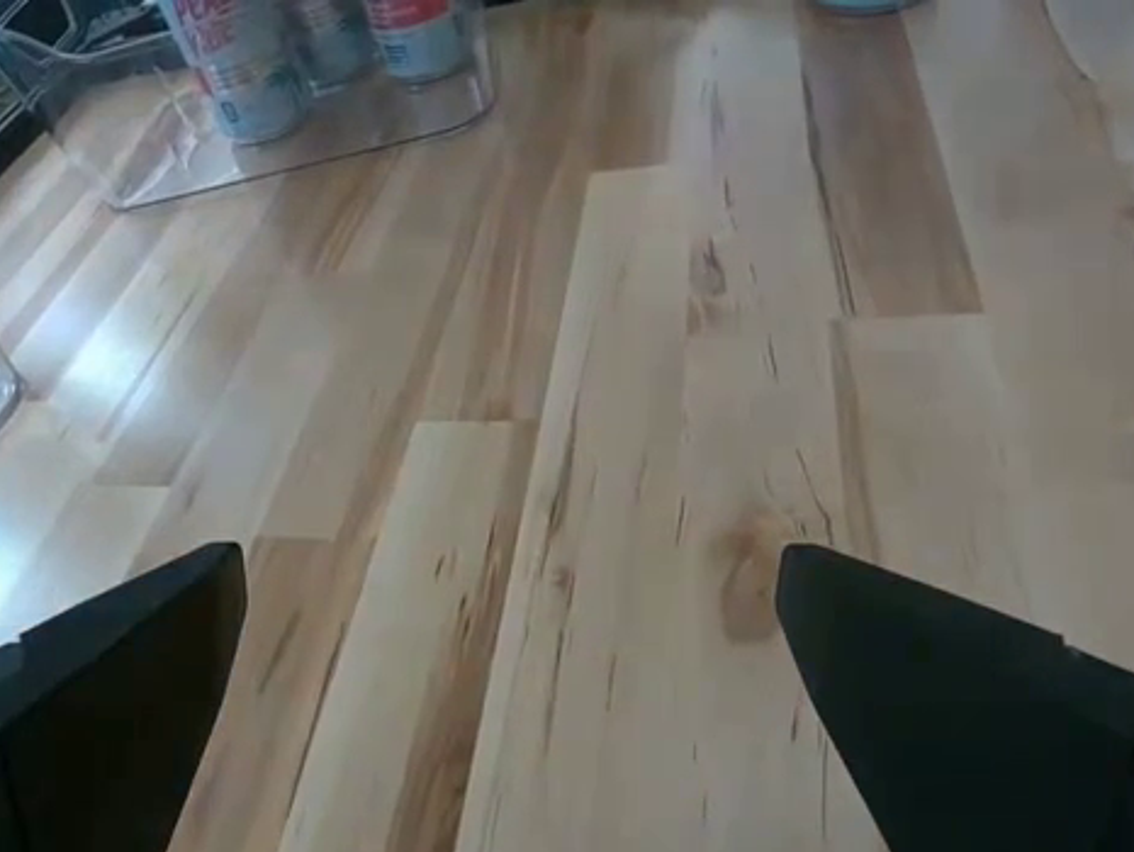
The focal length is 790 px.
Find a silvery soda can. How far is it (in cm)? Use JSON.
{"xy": [431, 59], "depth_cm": 39.1}
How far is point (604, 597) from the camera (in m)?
0.211
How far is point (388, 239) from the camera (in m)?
0.352
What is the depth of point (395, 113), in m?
0.418
